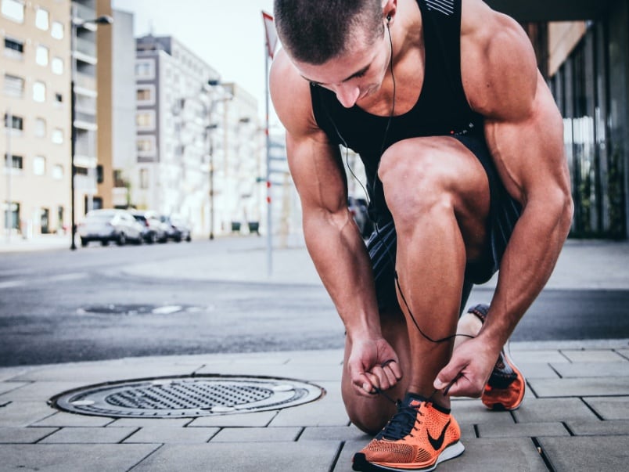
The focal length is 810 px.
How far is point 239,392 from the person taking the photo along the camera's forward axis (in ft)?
11.4

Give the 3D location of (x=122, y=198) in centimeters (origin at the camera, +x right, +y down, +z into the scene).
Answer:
(-1560, -305, 6531)

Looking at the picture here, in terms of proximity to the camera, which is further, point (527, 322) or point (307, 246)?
point (527, 322)

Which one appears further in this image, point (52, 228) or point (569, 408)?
point (52, 228)

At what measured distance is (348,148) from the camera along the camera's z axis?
2584mm

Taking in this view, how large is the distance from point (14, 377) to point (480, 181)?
270cm

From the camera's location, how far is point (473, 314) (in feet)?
9.60

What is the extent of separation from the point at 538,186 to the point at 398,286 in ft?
1.59

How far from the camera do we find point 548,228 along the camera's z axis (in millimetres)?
2285

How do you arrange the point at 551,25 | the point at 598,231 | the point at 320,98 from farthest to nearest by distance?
the point at 551,25, the point at 598,231, the point at 320,98

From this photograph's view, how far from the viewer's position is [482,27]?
2204 mm

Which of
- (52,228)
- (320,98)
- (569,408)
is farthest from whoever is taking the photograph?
(52,228)

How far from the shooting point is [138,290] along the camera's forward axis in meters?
10.3

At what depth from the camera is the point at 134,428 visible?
2.79 meters

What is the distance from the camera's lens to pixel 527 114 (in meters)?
2.28

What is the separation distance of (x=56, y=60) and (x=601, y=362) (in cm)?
5108

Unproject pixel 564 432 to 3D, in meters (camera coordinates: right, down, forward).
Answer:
(0.77, 0.61, 2.54)

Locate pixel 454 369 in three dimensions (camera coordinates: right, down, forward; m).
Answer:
(0.37, 0.35, 2.17)

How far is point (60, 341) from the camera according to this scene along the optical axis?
5.69m

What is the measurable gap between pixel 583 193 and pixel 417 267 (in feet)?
89.2

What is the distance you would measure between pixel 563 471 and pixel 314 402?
126cm

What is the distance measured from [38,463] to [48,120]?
52019 mm
